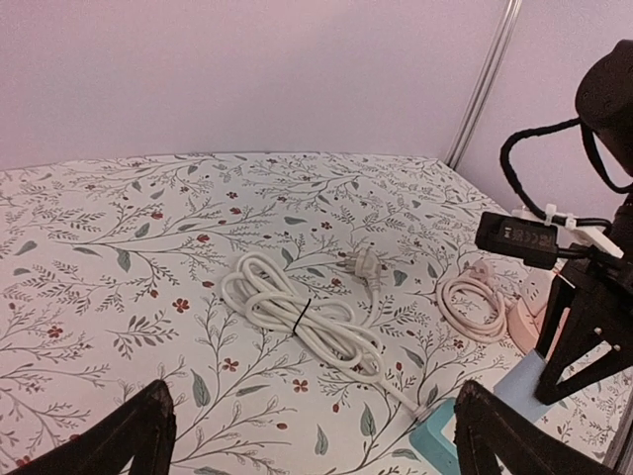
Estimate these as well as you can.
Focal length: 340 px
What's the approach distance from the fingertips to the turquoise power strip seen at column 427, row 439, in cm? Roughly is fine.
7 cm in the pointing direction.
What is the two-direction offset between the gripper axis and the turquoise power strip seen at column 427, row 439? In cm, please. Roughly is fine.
Move the gripper 9 cm right and 16 cm down.
